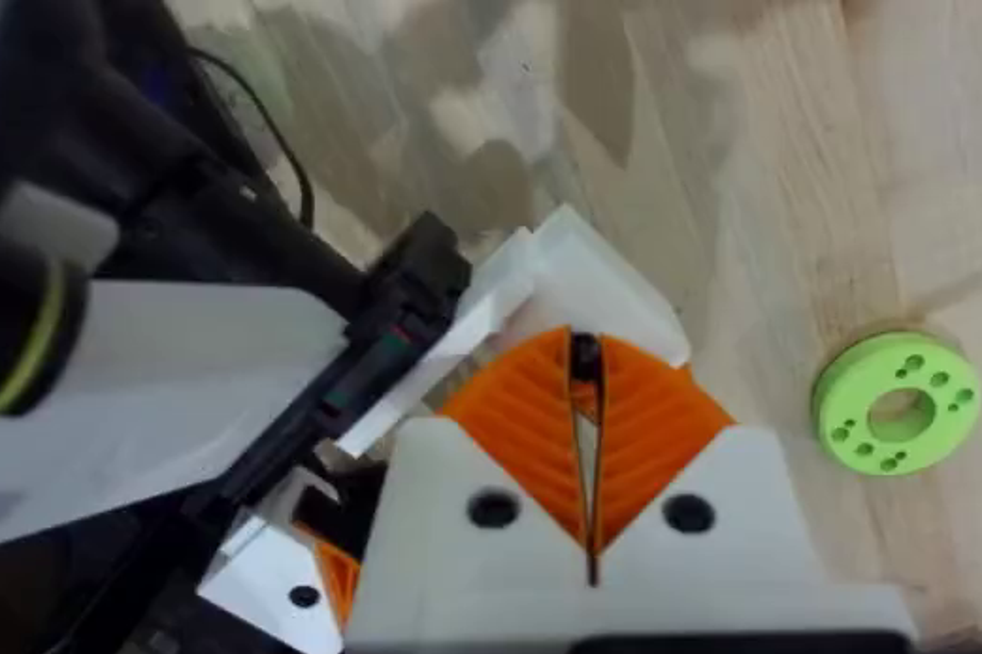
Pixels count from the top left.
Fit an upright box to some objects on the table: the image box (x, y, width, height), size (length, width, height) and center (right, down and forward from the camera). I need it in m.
green plastic ring: [812, 332, 168, 143], [0.088, 0.084, 0.021], [0.224, 0.041, 0.366] m

